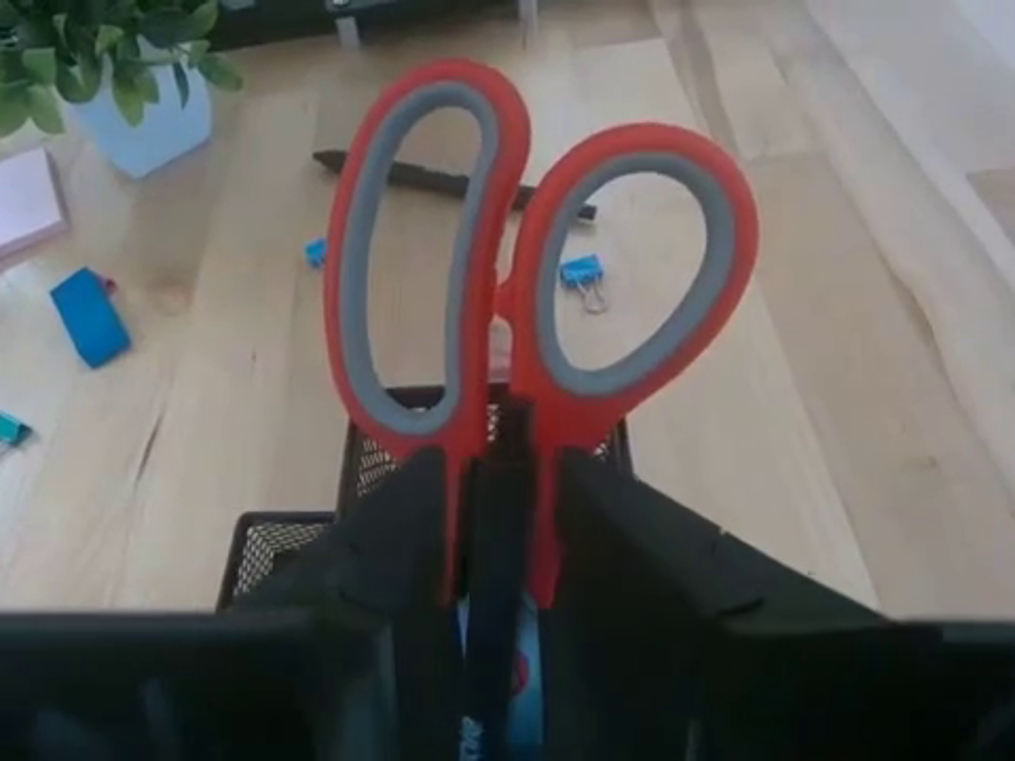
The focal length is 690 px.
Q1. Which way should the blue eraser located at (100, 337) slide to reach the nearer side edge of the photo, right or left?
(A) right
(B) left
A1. (B)

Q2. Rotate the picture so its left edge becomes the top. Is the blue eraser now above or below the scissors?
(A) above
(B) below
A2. (A)

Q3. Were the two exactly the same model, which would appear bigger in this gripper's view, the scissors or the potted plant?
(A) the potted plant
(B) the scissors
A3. (B)

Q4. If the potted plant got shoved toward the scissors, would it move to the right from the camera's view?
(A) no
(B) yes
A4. (B)

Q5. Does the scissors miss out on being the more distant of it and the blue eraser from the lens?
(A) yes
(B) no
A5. (A)

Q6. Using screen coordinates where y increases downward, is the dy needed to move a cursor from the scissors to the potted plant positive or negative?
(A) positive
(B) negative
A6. (B)

